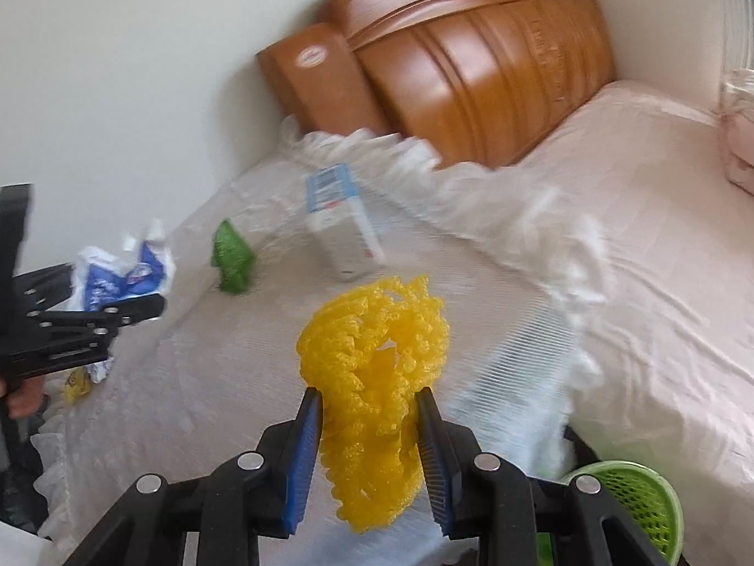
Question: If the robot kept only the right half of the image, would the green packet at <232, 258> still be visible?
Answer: no

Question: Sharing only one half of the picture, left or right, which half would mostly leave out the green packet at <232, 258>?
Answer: right

